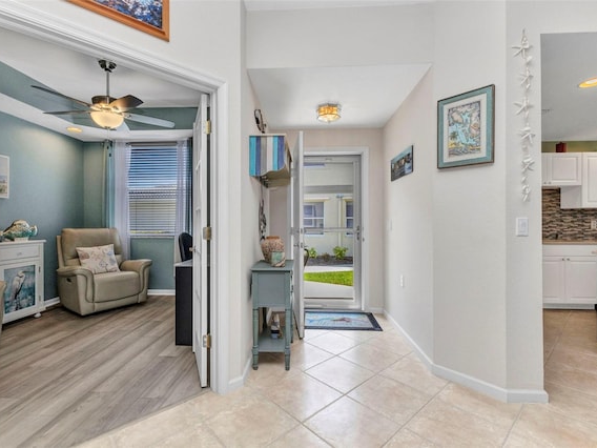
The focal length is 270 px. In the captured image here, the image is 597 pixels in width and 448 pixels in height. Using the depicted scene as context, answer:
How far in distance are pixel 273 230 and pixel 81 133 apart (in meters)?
3.13

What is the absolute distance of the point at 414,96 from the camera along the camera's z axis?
242cm

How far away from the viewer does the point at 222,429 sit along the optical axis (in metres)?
1.48

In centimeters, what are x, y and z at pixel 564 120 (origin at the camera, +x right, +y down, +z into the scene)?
(316, -123, 332)

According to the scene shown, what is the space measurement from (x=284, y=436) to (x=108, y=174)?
4.32 m

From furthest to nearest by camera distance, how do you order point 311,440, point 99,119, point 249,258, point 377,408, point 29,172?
point 29,172, point 99,119, point 249,258, point 377,408, point 311,440

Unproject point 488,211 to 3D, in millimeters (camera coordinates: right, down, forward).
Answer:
(1222, -79, 1792)

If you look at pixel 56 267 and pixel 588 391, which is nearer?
pixel 588 391

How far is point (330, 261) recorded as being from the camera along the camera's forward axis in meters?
3.81

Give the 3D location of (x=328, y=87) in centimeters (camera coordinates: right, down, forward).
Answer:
(26, -121, 243)

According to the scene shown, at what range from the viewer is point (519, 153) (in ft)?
5.65

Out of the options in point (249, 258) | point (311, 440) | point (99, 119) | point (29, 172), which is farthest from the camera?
point (29, 172)

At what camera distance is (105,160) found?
4132 millimetres

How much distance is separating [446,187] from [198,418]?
219 cm

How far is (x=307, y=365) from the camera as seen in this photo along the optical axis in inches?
85.8

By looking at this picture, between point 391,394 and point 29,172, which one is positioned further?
point 29,172

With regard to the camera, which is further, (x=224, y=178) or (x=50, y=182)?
(x=50, y=182)

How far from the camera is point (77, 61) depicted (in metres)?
2.54

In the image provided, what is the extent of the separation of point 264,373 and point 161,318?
5.98 feet

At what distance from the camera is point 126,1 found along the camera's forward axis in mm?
1426

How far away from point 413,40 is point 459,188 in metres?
1.17

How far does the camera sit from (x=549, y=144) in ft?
13.8

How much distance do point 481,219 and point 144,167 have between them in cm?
443
